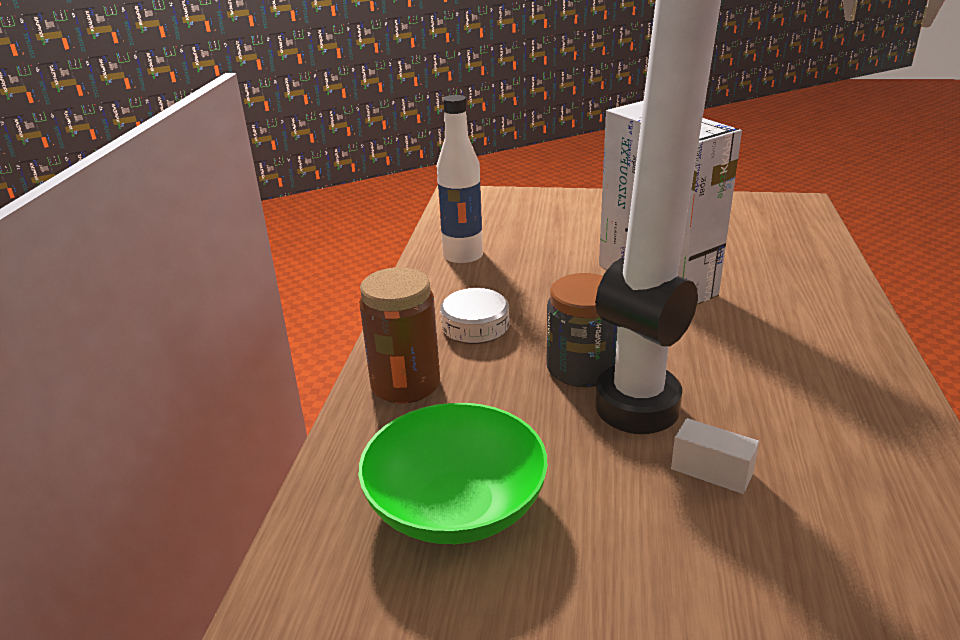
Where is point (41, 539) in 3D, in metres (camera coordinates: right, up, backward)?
(-0.520, -0.260, -0.928)

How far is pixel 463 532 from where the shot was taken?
0.63 metres

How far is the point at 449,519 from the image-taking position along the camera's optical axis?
70.0 centimetres

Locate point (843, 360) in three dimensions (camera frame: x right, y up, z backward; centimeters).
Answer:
(41.5, -4.6, -89.3)

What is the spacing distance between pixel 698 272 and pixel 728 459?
13.14 inches

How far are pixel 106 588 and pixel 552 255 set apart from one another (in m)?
0.77

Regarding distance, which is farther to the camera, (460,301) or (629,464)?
(460,301)

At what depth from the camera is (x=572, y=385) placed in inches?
34.11

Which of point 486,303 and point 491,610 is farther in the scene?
point 486,303

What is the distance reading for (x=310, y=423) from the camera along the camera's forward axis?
2.16 metres

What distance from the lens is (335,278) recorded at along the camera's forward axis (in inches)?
113.54

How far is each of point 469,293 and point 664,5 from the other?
17.84 inches

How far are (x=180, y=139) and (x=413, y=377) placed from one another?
2.048 feet

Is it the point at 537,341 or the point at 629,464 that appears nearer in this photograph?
the point at 629,464

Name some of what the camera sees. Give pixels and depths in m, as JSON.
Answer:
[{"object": "jar", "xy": [578, 332], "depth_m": 0.825}, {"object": "box", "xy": [714, 455], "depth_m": 0.715}]

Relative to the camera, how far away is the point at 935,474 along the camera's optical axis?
0.73 m

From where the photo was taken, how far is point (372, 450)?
72.5 centimetres

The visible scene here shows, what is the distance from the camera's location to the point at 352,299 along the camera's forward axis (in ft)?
9.01
